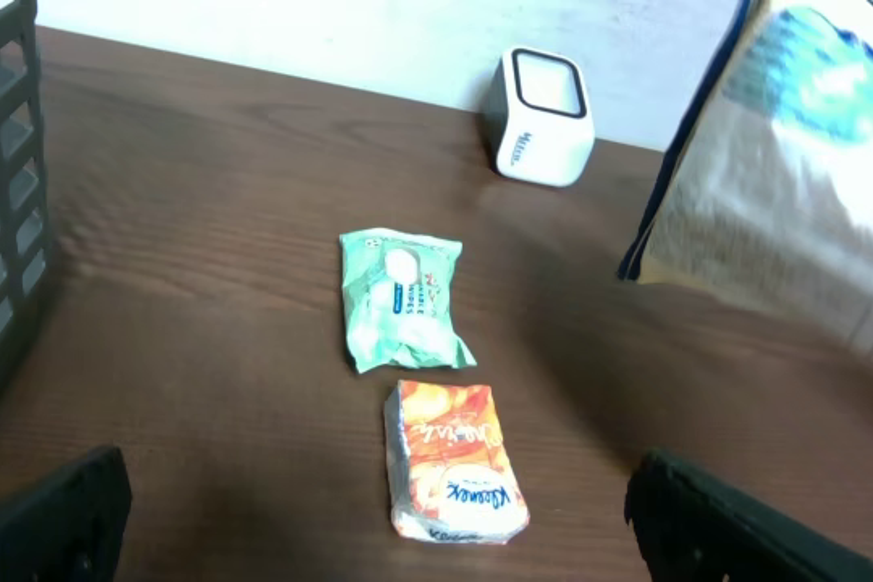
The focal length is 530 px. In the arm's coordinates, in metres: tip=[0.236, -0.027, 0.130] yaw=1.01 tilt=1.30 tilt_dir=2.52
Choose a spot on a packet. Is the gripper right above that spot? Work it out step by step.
Packet: pixel (398, 265)
Going straight down, the gripper lands: below the picture
Error right in the picture ≈ 0.040 m
Error up in the picture ≈ 0.198 m
Picture right, in the arm's axes = (cos(yaw), sin(yaw)) = (cos(1.01), sin(1.01)) = (0.532, 0.847)
Picture up, in the arm's axes = (-sin(yaw), cos(yaw)) = (-0.847, 0.532)
Move = error right * picture right + error up * picture up = 0.040 * (0.532, 0.847) + 0.198 * (-0.847, 0.532) = (-0.146, 0.139) m
New position = tip + move = (0.236, -0.027) + (-0.146, 0.139) = (0.090, 0.112) m
Distance to move = sqrt((-0.146)^2 + 0.139^2) = 0.202 m
Lined up (within 0.02 m)? 0.202 >= 0.02, so no
